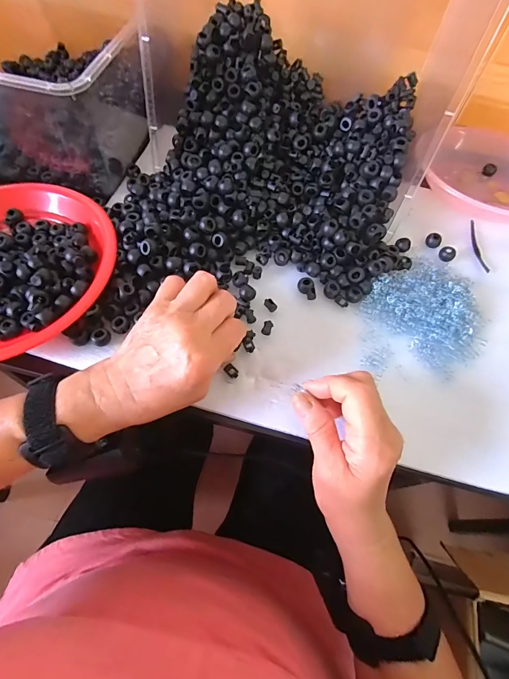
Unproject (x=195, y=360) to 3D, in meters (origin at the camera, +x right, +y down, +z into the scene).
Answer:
(-0.042, 0.015, 0.255)

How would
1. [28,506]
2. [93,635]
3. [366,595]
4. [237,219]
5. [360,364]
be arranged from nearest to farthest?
[93,635] < [366,595] < [360,364] < [237,219] < [28,506]

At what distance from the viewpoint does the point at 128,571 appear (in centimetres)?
33.8

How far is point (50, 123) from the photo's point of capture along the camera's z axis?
46.6 cm

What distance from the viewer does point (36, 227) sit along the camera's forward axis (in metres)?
0.396

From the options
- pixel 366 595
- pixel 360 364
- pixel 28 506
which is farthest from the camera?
pixel 28 506

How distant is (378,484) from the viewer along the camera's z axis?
24.5 centimetres

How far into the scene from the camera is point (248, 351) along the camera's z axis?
0.346m

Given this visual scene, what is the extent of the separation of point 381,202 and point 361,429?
26.7 centimetres

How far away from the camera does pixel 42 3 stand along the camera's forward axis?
0.520 metres

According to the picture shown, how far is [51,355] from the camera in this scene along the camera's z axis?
32.7 centimetres

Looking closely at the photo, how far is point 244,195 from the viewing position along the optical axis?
0.387 m

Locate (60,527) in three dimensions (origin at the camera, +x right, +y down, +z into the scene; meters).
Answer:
(-0.257, 0.250, 0.468)

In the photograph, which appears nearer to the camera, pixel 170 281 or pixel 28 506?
pixel 170 281

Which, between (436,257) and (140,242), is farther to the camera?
(436,257)

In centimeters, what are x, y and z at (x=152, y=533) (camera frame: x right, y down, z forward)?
(-12.2, 23.3, 42.3)

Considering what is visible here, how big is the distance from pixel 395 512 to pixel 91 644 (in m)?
0.970

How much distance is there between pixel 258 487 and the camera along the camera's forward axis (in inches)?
29.71

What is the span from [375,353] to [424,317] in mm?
66

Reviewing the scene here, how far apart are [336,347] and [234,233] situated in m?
0.170

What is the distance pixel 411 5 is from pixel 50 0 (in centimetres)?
51.2

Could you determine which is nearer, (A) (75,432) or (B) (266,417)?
(A) (75,432)

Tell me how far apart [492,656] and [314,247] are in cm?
63.7
